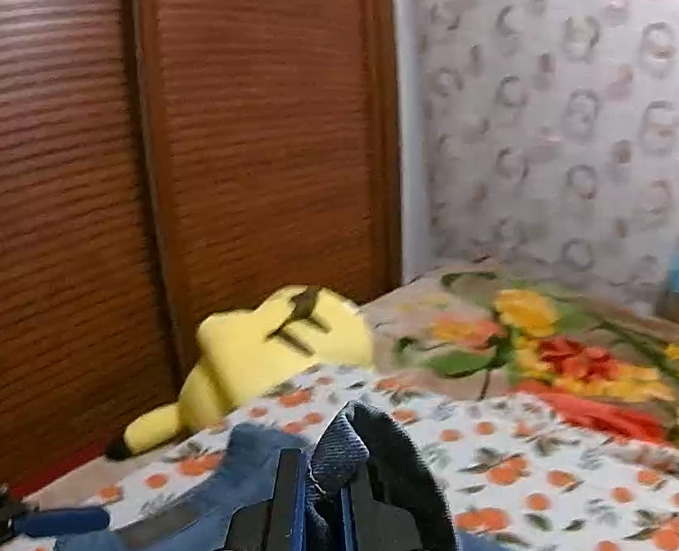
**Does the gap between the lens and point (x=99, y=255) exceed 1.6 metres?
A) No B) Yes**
A

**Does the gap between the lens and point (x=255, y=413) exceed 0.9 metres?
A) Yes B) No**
B

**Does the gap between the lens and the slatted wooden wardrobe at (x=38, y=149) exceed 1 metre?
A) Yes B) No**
B

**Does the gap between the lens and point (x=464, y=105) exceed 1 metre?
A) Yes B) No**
A

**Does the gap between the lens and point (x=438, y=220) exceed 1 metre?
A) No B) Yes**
B

